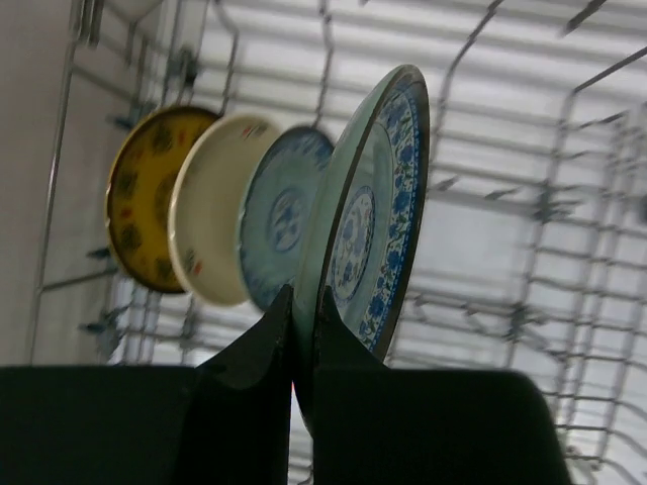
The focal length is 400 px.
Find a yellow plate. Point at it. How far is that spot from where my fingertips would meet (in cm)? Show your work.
Where the fingertips would meet: pixel (307, 290), depth ~ 14.9 cm
Yellow plate: pixel (149, 161), depth ~ 28.1 cm
Ahead = object depth - fingertip depth = 28.1 - 14.9 = 13.2 cm
Right of the fingertips ~ -11.8 cm
Down from the fingertips ~ -7.7 cm
Straight-line distance = sqrt(ahead**2 + right**2 + down**2) = sqrt(13.2**2 + (-11.8)**2 + (-7.7)**2) = 19.3 cm
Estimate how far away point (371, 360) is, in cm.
8.2
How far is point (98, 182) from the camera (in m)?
0.384
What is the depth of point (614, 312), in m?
0.396
